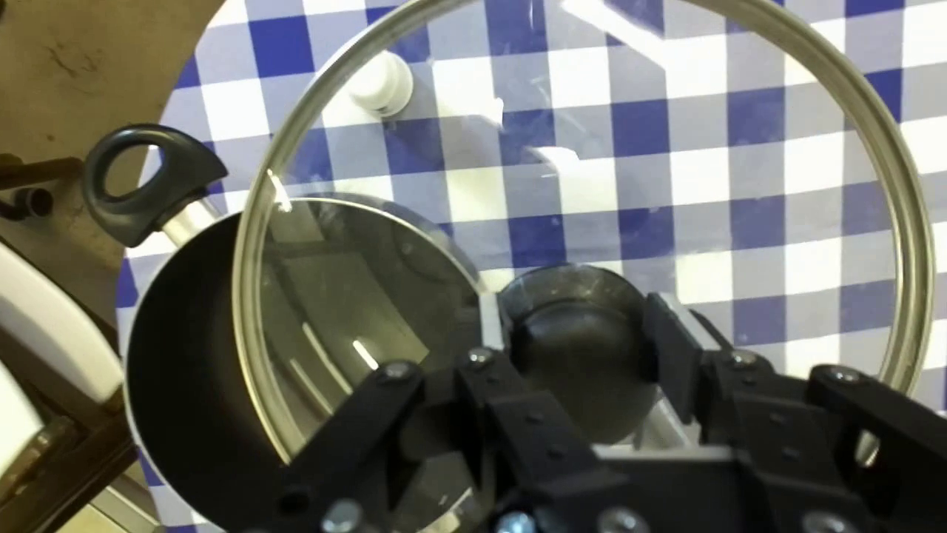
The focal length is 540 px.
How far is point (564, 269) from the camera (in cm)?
17.6
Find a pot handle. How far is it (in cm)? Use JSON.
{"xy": [133, 213], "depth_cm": 33.1}
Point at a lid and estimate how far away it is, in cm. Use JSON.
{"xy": [612, 138], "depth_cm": 42.1}
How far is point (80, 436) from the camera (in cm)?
75.2
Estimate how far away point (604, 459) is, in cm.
9.5
